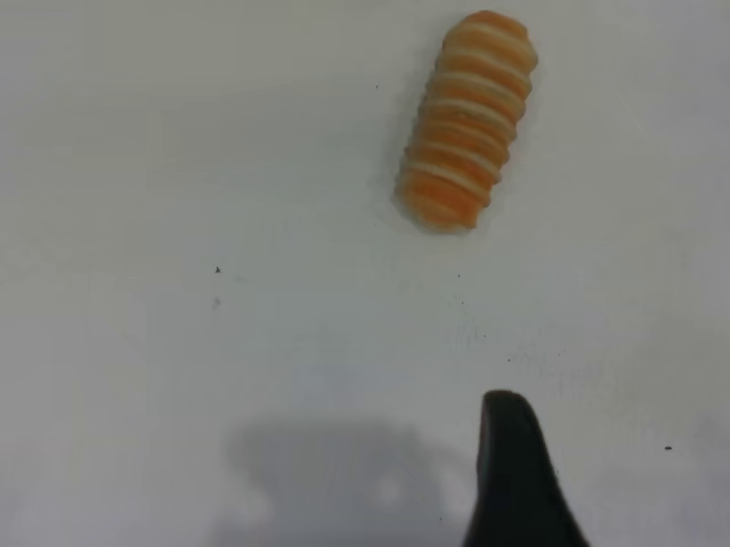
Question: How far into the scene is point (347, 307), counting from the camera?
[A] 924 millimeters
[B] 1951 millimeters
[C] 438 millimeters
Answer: [C]

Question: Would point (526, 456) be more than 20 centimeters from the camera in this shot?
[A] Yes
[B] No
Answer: [B]

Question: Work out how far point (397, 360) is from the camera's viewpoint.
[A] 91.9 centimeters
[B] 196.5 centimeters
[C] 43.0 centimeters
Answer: [C]

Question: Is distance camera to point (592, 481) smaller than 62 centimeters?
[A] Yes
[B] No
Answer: [A]

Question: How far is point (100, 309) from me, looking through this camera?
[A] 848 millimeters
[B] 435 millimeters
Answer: [B]

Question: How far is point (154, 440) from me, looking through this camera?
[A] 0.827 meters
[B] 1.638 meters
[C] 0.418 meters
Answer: [C]

